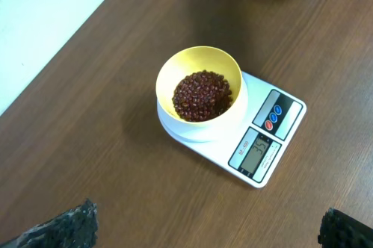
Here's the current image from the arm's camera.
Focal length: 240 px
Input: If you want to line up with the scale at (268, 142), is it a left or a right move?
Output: right
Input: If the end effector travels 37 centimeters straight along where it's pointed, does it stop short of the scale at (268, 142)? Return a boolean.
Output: false
